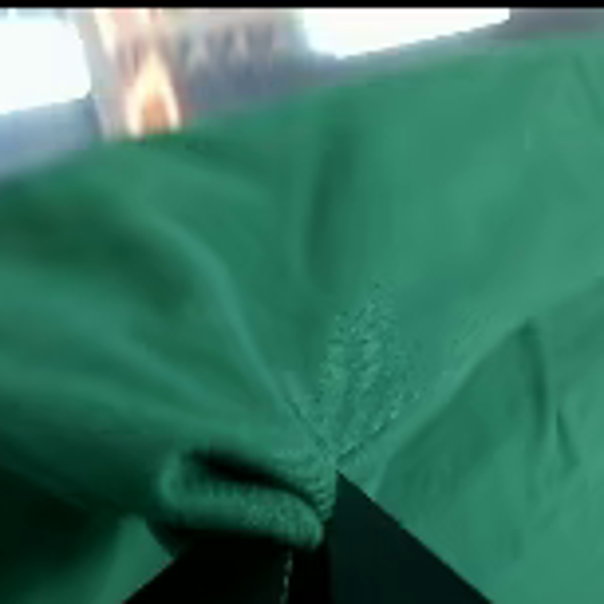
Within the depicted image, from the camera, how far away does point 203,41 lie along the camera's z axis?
0.359 m

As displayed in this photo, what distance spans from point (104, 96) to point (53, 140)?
2.6cm

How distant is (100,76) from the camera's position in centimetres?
33.3

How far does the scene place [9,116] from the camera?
311 mm

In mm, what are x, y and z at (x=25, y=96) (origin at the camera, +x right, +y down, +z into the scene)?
(-91, -67, 316)

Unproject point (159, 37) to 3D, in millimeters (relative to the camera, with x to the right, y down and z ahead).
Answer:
(-51, -95, 348)

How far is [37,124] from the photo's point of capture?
1.039 feet

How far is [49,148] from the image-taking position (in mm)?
318

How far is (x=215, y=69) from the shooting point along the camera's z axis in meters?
0.361

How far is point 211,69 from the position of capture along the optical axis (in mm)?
360

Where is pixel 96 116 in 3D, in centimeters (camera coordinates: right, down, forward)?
(-7.1, -6.4, 33.0)

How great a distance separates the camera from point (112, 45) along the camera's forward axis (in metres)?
0.336

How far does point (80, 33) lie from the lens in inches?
13.00
